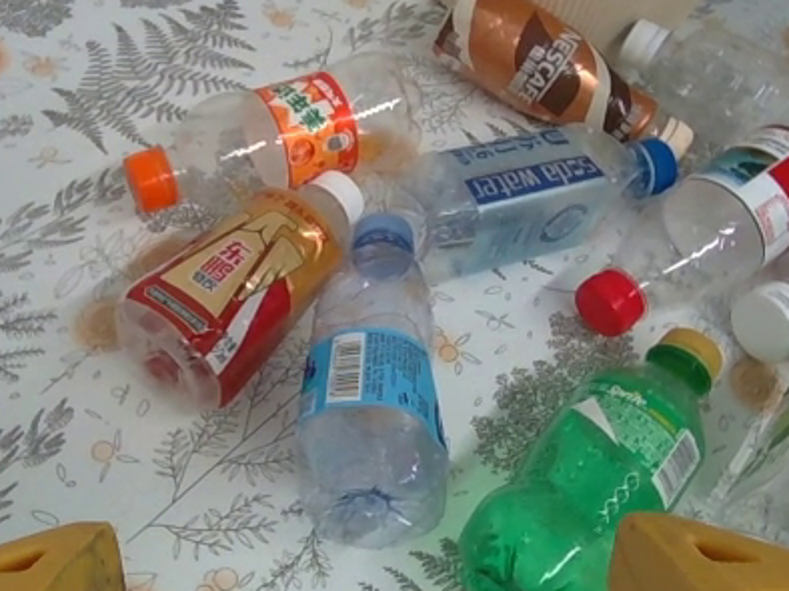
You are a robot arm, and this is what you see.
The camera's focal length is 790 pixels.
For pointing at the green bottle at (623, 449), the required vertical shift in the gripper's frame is down.
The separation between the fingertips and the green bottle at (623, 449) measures 0.247 m.
